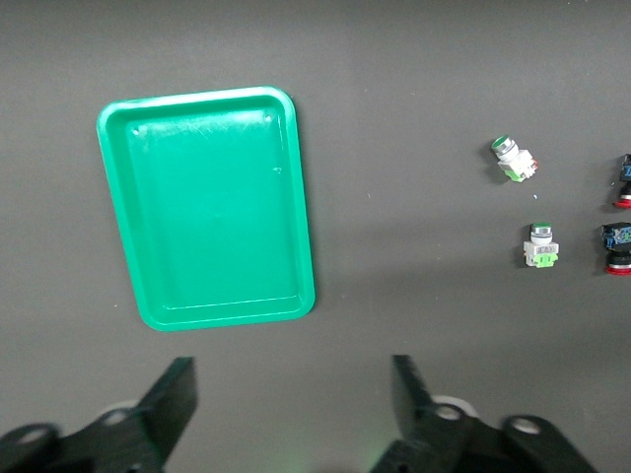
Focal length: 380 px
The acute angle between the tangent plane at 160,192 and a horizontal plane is 1 deg.
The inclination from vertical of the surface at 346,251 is 90 deg.
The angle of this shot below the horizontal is 76 deg.
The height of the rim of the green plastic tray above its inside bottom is 1.2 in.
